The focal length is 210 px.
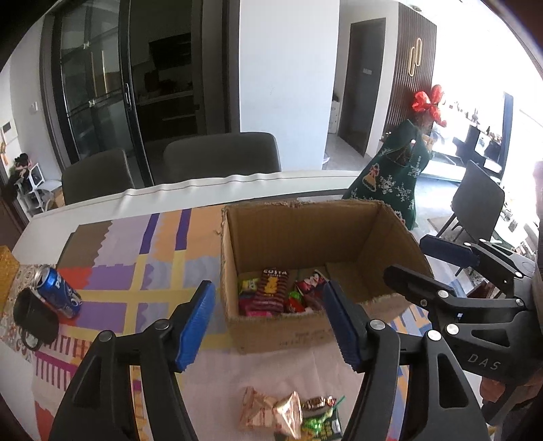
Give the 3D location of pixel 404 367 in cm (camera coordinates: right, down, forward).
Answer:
(21.6, 21.8, 22.7)

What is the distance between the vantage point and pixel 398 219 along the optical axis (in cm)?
24.8

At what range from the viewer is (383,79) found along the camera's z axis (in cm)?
172.1

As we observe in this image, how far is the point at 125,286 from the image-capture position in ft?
1.059

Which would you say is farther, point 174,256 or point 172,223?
point 172,223

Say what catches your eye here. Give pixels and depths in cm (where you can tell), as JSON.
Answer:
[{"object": "Costa Coffee packet", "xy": [272, 290], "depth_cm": 29.4}, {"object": "blue Pepsi can", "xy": [57, 287]}, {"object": "black mug", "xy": [33, 319]}, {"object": "open cardboard box", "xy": [343, 234], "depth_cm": 31.1}]

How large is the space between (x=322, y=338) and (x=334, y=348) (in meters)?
0.058

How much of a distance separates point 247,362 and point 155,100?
3.361m

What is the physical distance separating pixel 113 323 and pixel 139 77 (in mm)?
3786

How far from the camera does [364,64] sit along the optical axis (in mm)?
2277

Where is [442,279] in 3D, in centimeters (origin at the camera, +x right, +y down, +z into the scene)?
(39.2, 11.0, 34.2)

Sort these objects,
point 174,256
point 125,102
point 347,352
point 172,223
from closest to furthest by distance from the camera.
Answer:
1. point 347,352
2. point 174,256
3. point 172,223
4. point 125,102

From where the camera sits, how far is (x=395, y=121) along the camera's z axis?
1.942 metres

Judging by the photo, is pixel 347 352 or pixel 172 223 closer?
pixel 347 352

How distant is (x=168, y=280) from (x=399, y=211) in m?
0.466

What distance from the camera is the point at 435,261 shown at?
0.379m

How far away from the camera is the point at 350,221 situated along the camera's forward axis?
0.957ft

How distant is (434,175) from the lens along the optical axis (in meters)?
2.110
